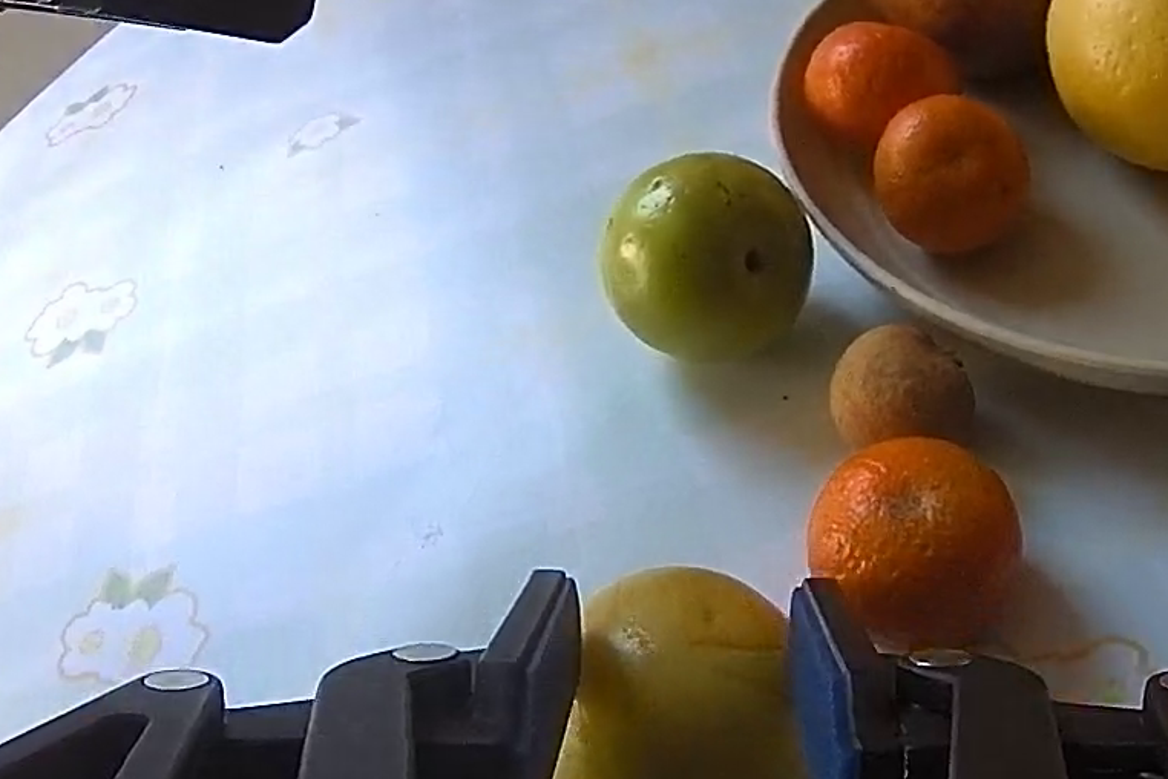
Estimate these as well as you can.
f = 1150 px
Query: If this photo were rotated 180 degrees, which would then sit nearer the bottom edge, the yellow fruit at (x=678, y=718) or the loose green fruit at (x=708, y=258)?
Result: the loose green fruit
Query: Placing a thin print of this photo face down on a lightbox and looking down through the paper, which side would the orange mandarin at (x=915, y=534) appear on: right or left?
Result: left
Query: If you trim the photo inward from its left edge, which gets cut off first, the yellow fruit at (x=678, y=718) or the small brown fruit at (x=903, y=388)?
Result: the yellow fruit
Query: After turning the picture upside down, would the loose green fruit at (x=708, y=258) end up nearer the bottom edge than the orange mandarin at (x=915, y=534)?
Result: yes
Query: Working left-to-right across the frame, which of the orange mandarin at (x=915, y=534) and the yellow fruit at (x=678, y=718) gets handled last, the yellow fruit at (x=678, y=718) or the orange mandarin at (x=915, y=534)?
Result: the orange mandarin
